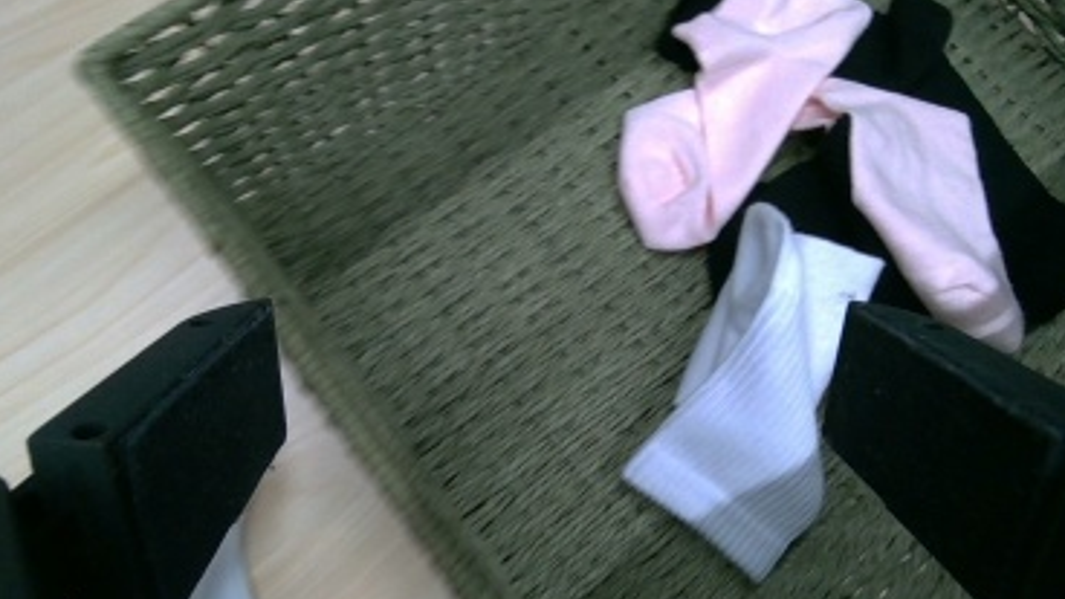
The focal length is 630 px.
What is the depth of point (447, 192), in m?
0.288
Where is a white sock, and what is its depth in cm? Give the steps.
Position in the image: (768, 403)
Endpoints: (701, 532), (838, 245)
Apparent size = √((838 − 701)² + (532 − 245)²) = 318 px
Actual size ≈ 12.4 cm
Distance = focal length × actual size / apparent size = 630 × 12.4 / 318 = 24.6 cm
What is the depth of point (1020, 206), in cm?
29.5
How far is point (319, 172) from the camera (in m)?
0.281
